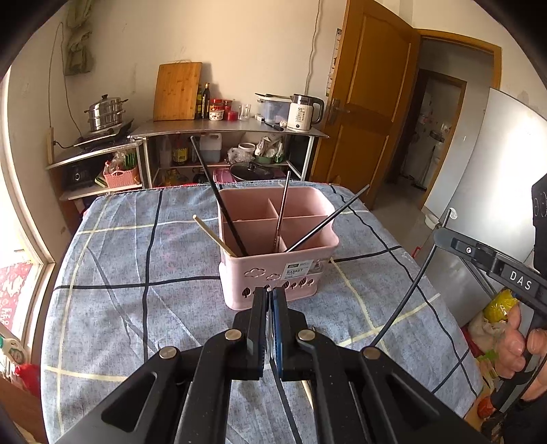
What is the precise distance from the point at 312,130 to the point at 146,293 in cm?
134.2

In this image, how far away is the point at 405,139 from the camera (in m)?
2.439

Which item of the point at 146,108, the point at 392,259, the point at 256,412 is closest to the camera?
the point at 256,412

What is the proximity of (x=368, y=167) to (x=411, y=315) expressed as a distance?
5.322 ft

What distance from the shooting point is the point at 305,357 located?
0.071 metres

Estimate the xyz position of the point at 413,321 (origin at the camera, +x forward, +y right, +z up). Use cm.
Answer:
(29.8, 26.1, -15.0)

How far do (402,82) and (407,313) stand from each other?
5.895ft

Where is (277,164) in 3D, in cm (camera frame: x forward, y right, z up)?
(155.2, 4.8, 57.9)

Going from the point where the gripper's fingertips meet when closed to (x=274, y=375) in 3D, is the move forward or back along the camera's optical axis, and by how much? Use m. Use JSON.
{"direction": "forward", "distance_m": 0.093}

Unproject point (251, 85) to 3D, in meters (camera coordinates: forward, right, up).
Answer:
(1.238, -0.145, 1.133)

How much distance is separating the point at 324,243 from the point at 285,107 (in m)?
1.273

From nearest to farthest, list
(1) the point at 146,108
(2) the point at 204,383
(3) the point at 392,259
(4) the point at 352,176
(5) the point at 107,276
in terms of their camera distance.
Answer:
1. (2) the point at 204,383
2. (5) the point at 107,276
3. (3) the point at 392,259
4. (1) the point at 146,108
5. (4) the point at 352,176

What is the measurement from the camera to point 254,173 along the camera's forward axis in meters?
1.323

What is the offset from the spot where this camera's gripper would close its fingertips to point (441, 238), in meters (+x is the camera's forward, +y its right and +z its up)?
(0.014, 0.155, 0.036)

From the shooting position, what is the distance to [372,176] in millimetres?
1698

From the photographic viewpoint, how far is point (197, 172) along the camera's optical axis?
4.958ft

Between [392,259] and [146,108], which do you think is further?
[146,108]

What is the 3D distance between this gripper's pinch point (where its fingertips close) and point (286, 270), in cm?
13.6

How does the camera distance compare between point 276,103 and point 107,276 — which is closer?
point 107,276

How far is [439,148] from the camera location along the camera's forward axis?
2.592m

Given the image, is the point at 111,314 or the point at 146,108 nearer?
the point at 111,314

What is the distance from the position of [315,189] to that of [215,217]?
9.12 inches

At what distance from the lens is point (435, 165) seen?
9.064ft

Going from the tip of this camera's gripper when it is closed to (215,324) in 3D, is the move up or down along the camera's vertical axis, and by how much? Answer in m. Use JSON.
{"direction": "down", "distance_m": 0.082}

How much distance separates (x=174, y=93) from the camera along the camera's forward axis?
3.500 ft

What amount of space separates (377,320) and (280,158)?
1.481 metres

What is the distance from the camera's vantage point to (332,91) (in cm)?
110.1
